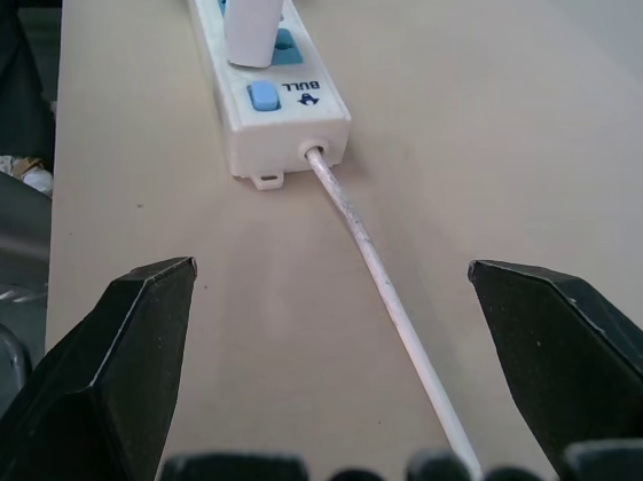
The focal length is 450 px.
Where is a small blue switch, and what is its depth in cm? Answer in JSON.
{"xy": [263, 94], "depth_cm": 20.9}
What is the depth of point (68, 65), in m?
0.28
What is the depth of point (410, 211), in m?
0.24
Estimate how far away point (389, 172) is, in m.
0.26
